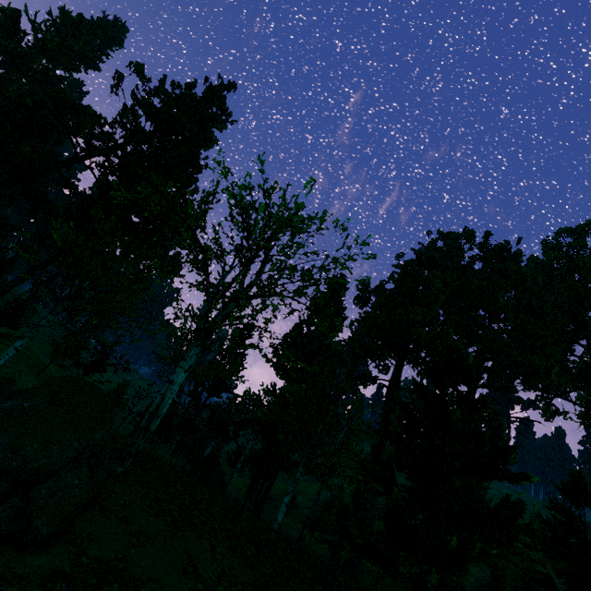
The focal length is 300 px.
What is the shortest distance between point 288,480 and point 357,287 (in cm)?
4190

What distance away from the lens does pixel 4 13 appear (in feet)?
171

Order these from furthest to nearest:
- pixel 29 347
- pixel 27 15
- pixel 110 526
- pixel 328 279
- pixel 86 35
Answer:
pixel 86 35
pixel 27 15
pixel 29 347
pixel 328 279
pixel 110 526

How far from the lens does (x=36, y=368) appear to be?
139 feet

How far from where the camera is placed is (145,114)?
34188mm

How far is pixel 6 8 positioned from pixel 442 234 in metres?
87.7

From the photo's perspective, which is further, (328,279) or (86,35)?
(86,35)

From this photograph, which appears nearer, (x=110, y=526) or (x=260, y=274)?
(x=110, y=526)

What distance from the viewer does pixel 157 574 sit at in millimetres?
10820

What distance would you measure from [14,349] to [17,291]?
6446 centimetres

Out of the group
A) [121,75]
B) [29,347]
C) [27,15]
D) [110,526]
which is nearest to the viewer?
[110,526]

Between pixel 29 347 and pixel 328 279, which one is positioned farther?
pixel 29 347

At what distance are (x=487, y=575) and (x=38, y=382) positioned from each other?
65129 millimetres

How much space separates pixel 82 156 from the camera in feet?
102

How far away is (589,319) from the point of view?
4453 centimetres

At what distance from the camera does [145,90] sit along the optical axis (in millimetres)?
34281

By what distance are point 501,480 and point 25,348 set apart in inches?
2162

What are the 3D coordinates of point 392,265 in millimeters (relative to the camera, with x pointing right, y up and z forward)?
(8515, 2623, 25828)

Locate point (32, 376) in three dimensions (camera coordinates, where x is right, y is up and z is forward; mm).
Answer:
(-34923, -10741, 39281)

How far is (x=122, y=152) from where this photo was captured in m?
29.1

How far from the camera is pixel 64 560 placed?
943cm

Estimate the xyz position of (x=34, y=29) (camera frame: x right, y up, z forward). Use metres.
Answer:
(-49.99, 51.05, 56.62)

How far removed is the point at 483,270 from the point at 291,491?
43188 millimetres
